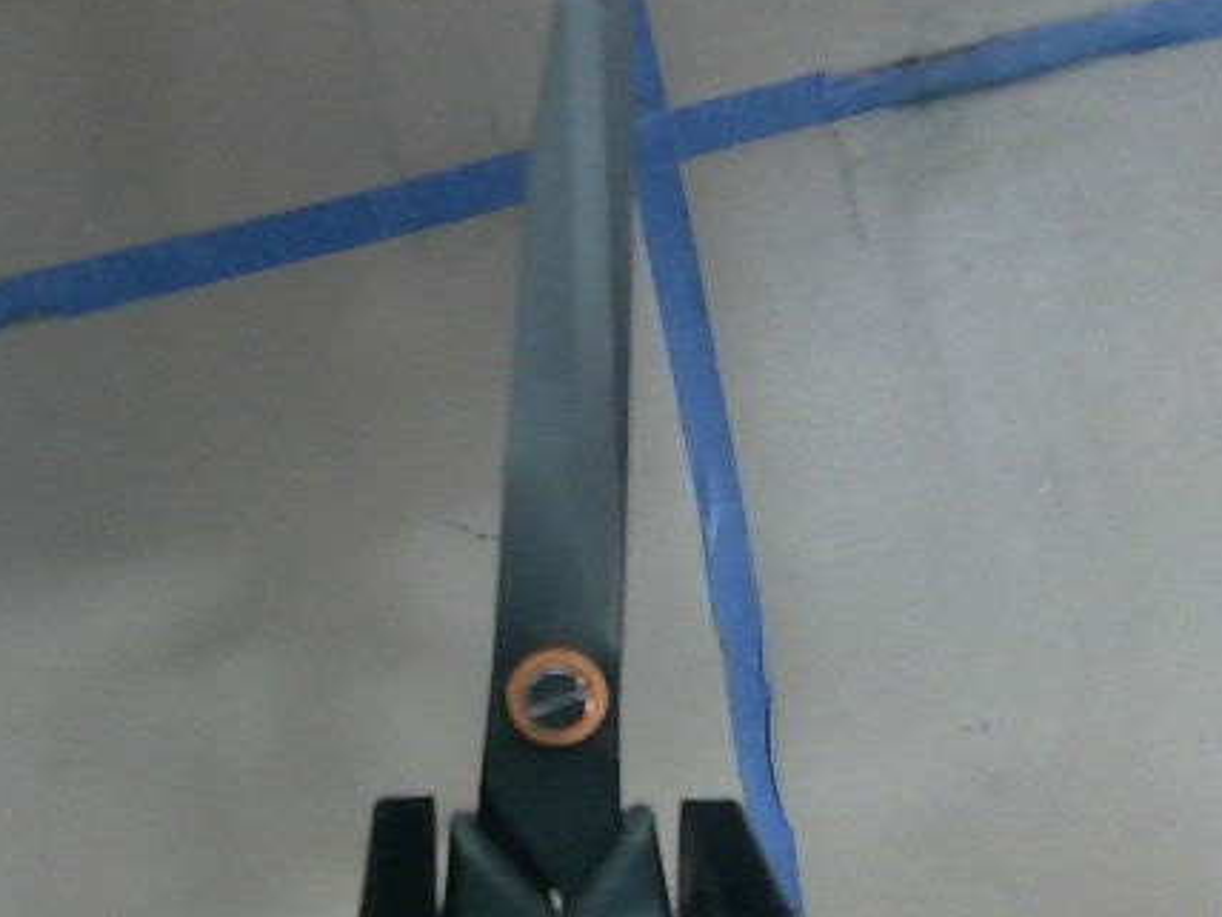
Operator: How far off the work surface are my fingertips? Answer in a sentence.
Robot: To bring its tips level with the work surface, the hand must descend 132 millimeters.
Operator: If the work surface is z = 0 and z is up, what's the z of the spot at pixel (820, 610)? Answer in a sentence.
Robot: Relative to the work surface, the height of the spot at pixel (820, 610) is 0 millimeters.
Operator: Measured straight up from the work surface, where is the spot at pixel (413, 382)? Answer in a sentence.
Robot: The spot at pixel (413, 382) is 0 millimeters above the work surface.
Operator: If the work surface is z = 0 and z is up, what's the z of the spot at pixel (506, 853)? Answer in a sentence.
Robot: Measured up from the work surface, the spot at pixel (506, 853) is at 141 millimeters.
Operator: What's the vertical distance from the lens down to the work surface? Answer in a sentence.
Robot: The lens's height over the work surface is 272 millimeters.
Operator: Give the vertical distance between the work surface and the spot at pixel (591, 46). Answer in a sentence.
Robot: The spot at pixel (591, 46) is 125 millimeters above the work surface.
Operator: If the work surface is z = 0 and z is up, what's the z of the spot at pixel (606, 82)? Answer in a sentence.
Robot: Measured up from the work surface, the spot at pixel (606, 82) is at 127 millimeters.
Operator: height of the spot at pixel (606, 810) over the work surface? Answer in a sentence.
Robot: The spot at pixel (606, 810) is 142 millimeters above the work surface.
